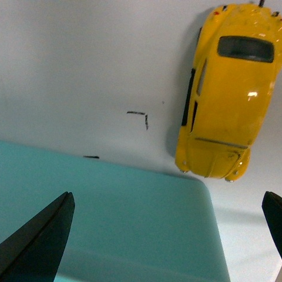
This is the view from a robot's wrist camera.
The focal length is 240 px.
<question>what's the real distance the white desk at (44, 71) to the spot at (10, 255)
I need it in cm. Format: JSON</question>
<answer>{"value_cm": 13.9}</answer>
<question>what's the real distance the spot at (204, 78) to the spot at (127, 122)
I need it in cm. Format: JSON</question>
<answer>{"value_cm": 7.4}</answer>
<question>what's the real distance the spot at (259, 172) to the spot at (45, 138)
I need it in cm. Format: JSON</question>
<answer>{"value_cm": 16.9}</answer>
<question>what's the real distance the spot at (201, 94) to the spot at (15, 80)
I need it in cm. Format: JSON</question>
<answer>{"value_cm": 14.2}</answer>
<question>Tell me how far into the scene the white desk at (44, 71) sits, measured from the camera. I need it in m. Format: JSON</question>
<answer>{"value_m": 0.171}</answer>
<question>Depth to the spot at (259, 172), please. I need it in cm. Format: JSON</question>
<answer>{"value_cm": 16.6}</answer>
